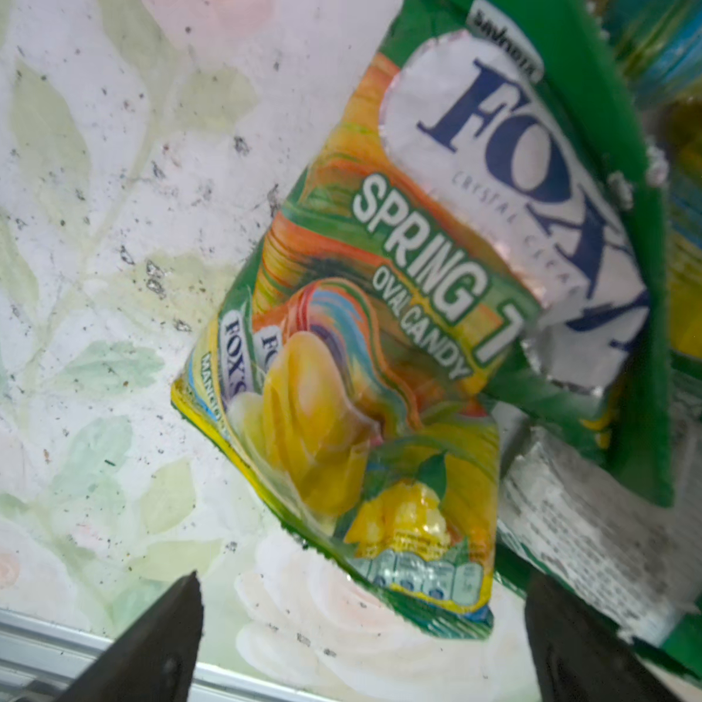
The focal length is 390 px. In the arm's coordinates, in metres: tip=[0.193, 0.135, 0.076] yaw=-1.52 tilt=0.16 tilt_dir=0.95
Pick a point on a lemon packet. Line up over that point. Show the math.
Lemon packet: pixel (447, 238)
Spot straight below the gripper: (365, 556)
Offset right in the picture ≈ 0.016 m
Offset up in the picture ≈ 0.075 m
Picture right, in the arm's axes = (cos(yaw), sin(yaw)) = (cos(-1.52), sin(-1.52)) = (0.051, -0.999)
Picture up, in the arm's axes = (-sin(yaw), cos(yaw)) = (0.999, 0.051)
Move = offset right * picture right + offset up * picture up = 0.016 * (0.051, -0.999) + 0.075 * (0.999, 0.051) = (0.076, -0.012) m
Goal = tip + move = (0.193, 0.135) + (0.076, -0.012) = (0.269, 0.123) m
Distance to move = sqrt(0.076^2 + (-0.012)^2) = 0.077 m
Lined up before the move (within 0.02 m)? 0.077 >= 0.02, so no
